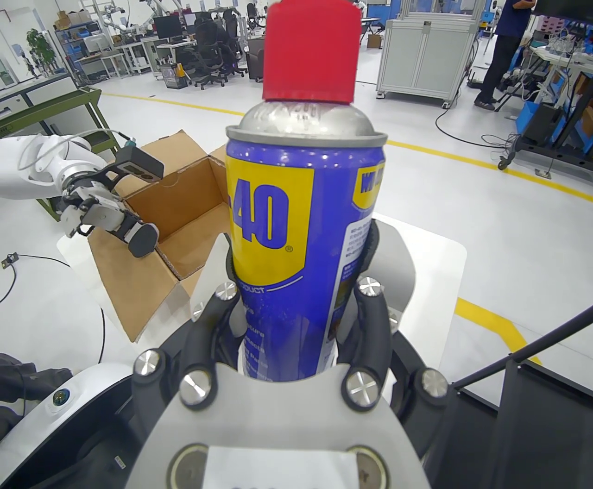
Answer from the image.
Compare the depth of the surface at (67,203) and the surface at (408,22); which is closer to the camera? surface at (67,203)
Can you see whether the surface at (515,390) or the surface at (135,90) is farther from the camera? surface at (135,90)
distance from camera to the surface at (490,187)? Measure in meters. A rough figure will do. 1.6
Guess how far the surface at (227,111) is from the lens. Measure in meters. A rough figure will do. 3.1
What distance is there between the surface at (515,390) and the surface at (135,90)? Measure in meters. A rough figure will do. 6.2
